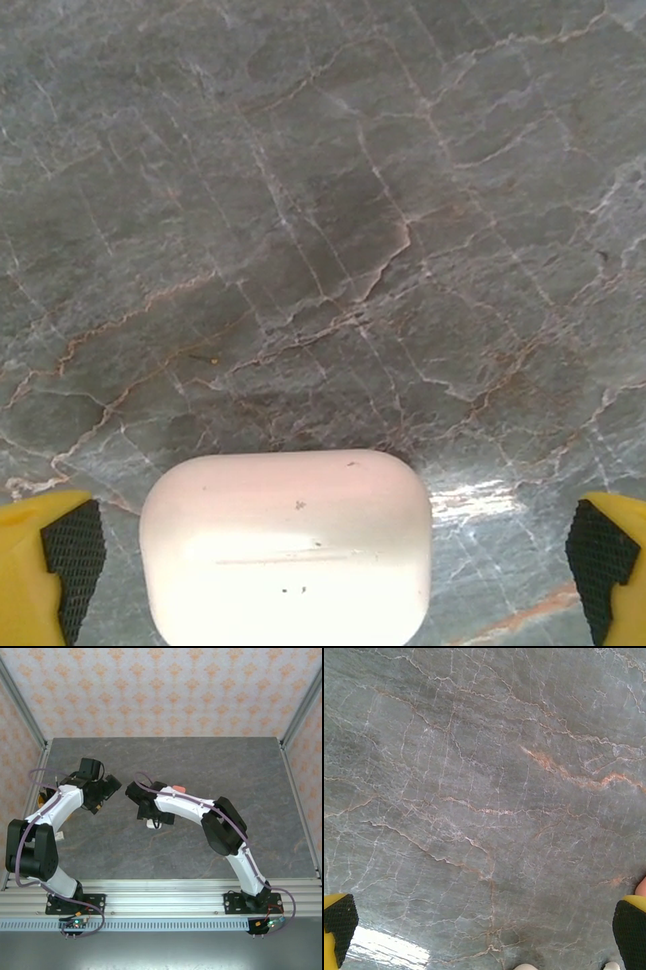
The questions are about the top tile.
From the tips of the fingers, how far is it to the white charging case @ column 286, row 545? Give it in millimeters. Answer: About 14 mm straight-line.
